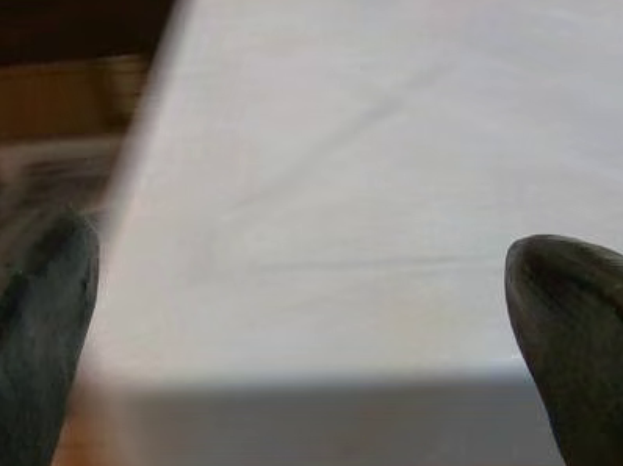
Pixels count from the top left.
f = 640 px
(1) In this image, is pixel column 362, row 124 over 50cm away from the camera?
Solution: no
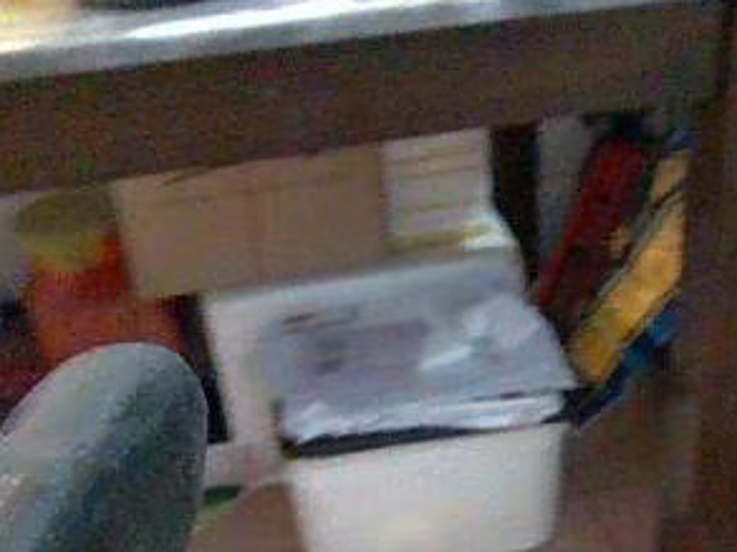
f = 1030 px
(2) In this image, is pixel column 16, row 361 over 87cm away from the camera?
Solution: yes
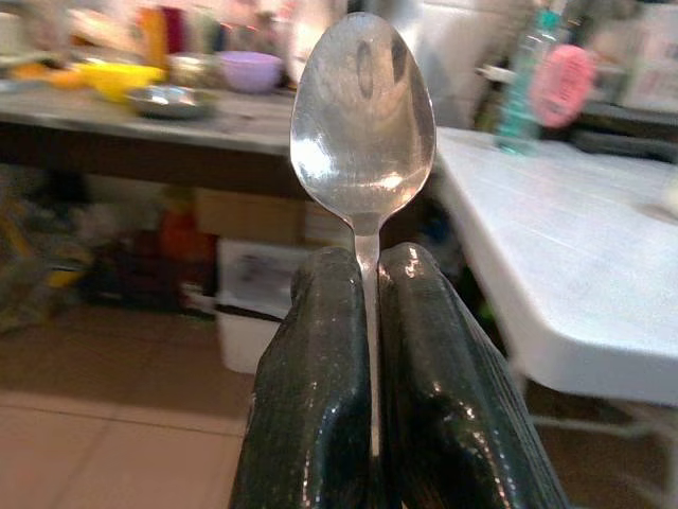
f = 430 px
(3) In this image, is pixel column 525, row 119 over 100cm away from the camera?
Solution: no
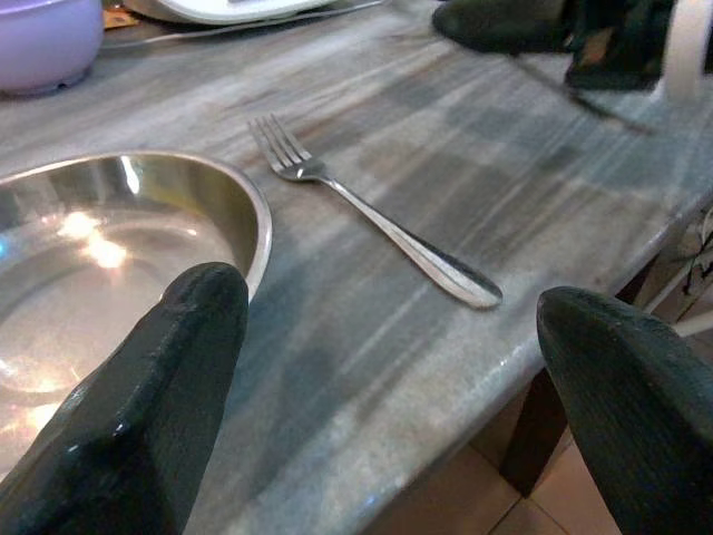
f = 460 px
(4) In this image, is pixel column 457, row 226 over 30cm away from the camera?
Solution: no
